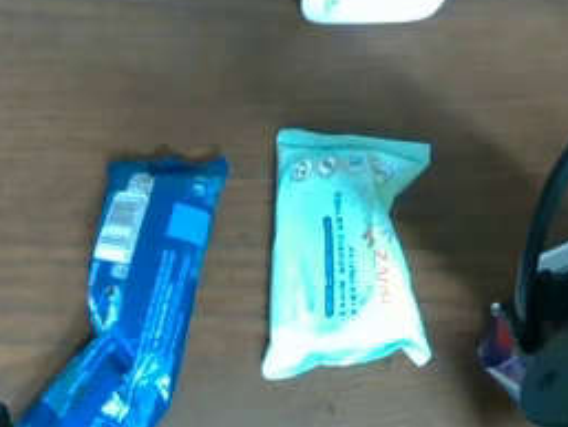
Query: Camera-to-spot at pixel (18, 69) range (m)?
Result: 0.395 m
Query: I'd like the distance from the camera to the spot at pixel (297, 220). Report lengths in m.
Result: 0.365 m
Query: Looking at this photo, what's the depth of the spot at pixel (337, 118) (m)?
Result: 0.413 m
